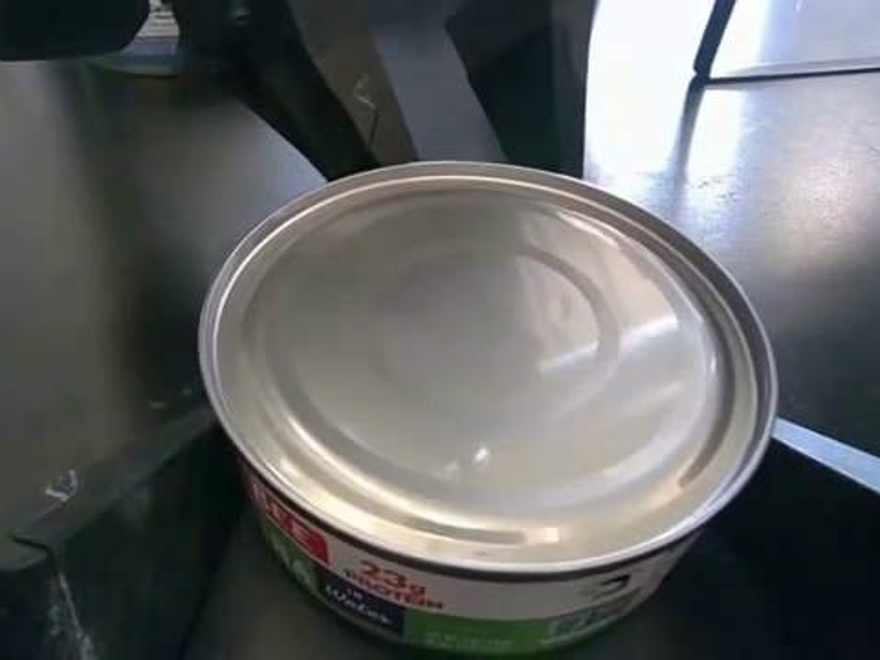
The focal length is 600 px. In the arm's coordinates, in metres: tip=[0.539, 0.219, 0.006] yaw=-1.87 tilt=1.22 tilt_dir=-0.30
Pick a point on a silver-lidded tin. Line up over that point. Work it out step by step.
Silver-lidded tin: at (481, 396)
Spot straight below the gripper: (484, 432)
Error right in the picture: about -0.002 m
Error up in the picture: about -0.014 m, after correcting for the viewing angle (in raw pixels, the point is above the landing spot)
Picture right, in the arm's axes = (cos(yaw), sin(yaw)) = (cos(-1.87), sin(-1.87)) = (-0.295, -0.956)
Picture up, in the arm's axes = (-sin(yaw), cos(yaw)) = (0.956, -0.295)
Move = error right * picture right + error up * picture up = -0.002 * (-0.295, -0.956) + (-0.014) * (0.956, -0.295) = (-0.013, 0.006) m
Target = tip + move = (0.539, 0.219) + (-0.013, 0.006) = (0.526, 0.225) m
Length of the move = sqrt((-0.013)^2 + 0.006^2) = 0.014 m
Lined up to begin with (within 0.02 m)? 0.014 < 0.02, so yes
